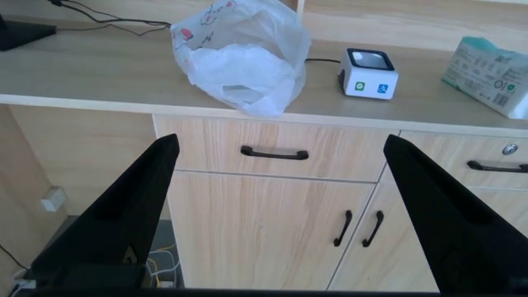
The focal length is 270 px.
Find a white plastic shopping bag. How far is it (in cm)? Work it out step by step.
Location: (262, 77)
Edges: (176, 58), (305, 58)
Size in the image = 305 - 176 = 129 px
Physical size ≈ 21.9 cm
Distance from the camera = focal length · physical size / size in the image = 270 · 21.9 / 129 = 45.8 cm
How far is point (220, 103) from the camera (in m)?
0.476
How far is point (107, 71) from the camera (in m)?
0.561
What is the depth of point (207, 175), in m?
0.565
